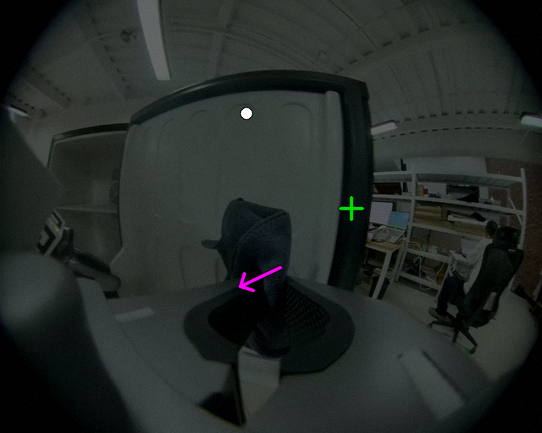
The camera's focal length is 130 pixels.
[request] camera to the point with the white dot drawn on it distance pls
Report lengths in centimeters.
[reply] 12.2
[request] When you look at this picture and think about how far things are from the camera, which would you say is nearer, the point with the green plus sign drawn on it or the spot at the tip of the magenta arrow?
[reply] spot at the tip of the magenta arrow
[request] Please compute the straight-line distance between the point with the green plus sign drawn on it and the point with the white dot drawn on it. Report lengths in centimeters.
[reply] 15.4
